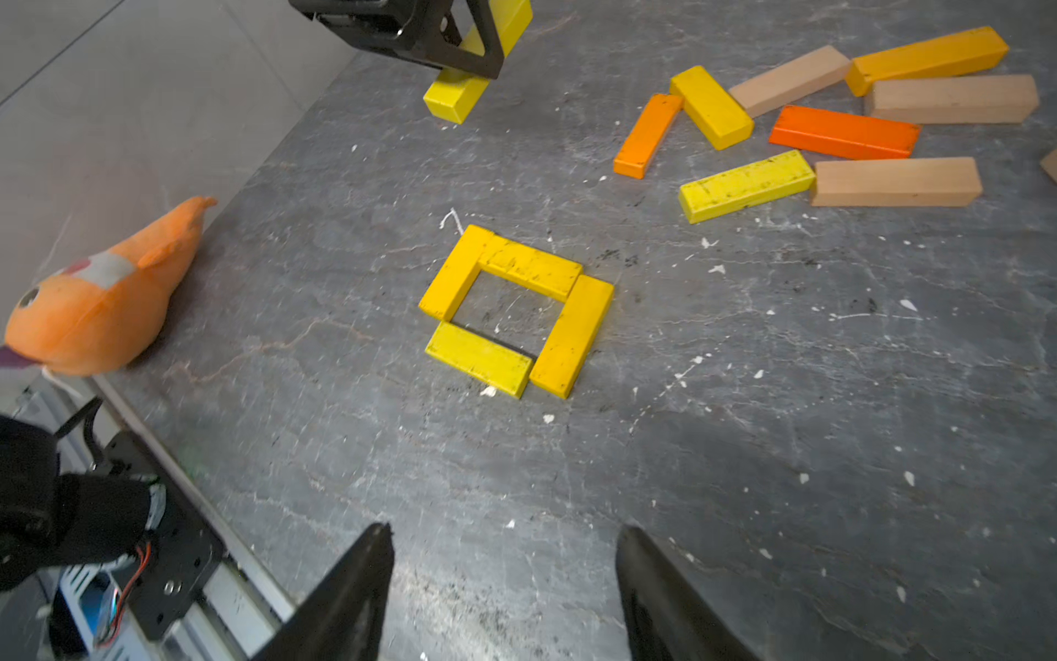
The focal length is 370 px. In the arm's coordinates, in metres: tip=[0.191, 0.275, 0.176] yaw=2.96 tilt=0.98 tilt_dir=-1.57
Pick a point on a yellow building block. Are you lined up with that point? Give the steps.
Yellow building block: pixel (776, 177)
Going straight down, the gripper lands at: (578, 542)
Error right in the picture ≈ 0.174 m
Error up in the picture ≈ 0.234 m
Picture right, in the arm's axes = (cos(yaw), sin(yaw)) = (cos(2.96), sin(2.96)) = (-0.984, 0.181)
Picture up, in the arm's axes = (-sin(yaw), cos(yaw)) = (-0.181, -0.984)
Move = error right · picture right + error up · picture up = 0.174 · (-0.984, 0.181) + 0.234 · (-0.181, -0.984) = (-0.214, -0.199) m
Target = tip + move = (0.191, 0.275) + (-0.214, -0.199) = (-0.023, 0.076) m
Distance to move = √((-0.214)² + (-0.199)²) = 0.292 m
Lined up (within 0.02 m)? 0.292 ≥ 0.02, so no
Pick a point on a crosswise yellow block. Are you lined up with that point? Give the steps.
Crosswise yellow block: pixel (493, 363)
Going straight down, the gripper lands at: (578, 542)
Error right in the picture ≈ -0.055 m
Error up in the picture ≈ 0.114 m
Picture right, in the arm's axes = (cos(yaw), sin(yaw)) = (cos(2.96), sin(2.96)) = (-0.984, 0.181)
Picture up, in the arm's axes = (-sin(yaw), cos(yaw)) = (-0.181, -0.984)
Move = error right · picture right + error up · picture up = -0.055 · (-0.984, 0.181) + 0.114 · (-0.181, -0.984) = (0.033, -0.122) m
Target = tip + move = (0.191, 0.275) + (0.033, -0.122) = (0.224, 0.153) m
Distance to move = √(0.033² + (-0.122)²) = 0.126 m
Lined up (within 0.02 m)? 0.126 ≥ 0.02, so no
